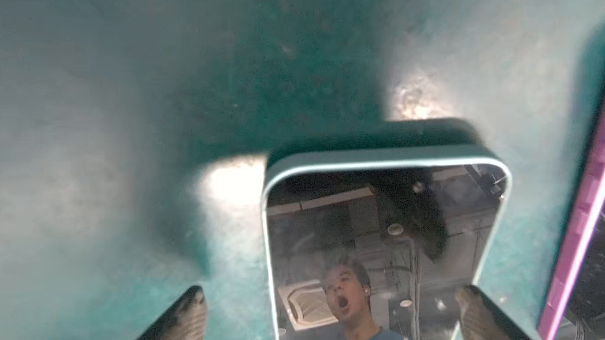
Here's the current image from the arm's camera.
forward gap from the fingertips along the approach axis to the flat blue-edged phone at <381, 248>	1.2 centimetres
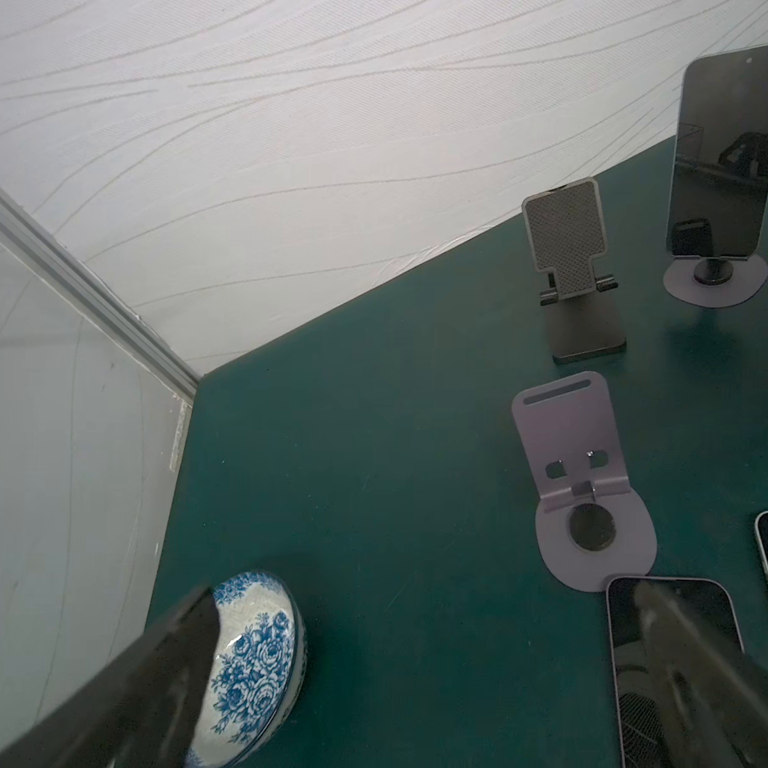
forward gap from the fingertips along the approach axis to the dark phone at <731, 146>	31.4 centimetres
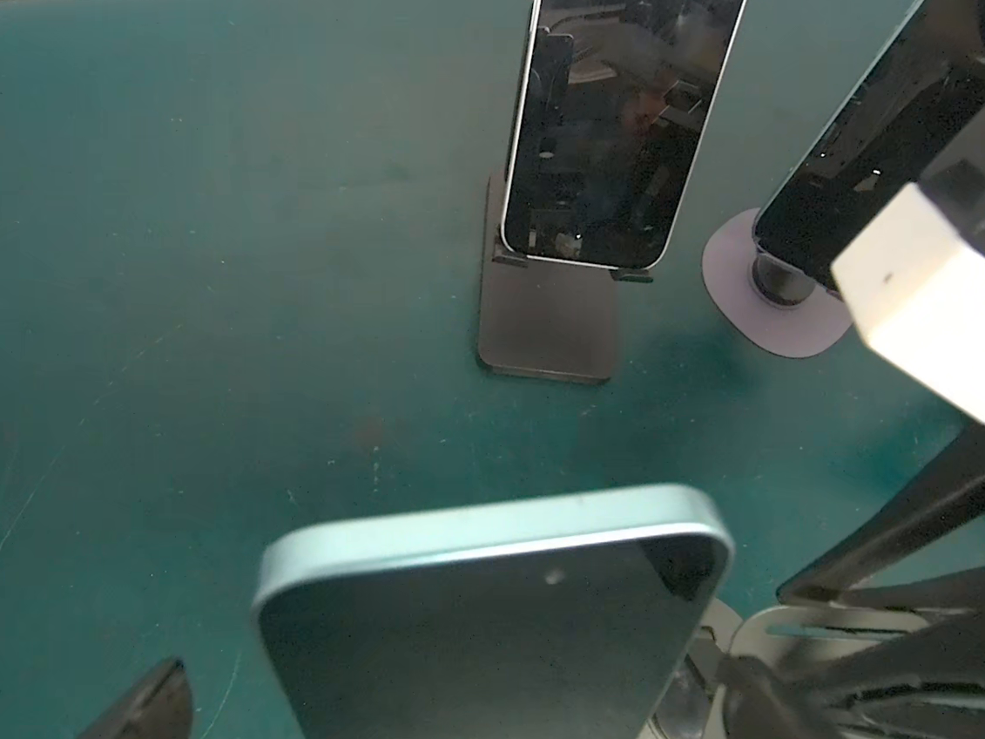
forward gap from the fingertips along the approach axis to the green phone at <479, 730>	1.2 centimetres
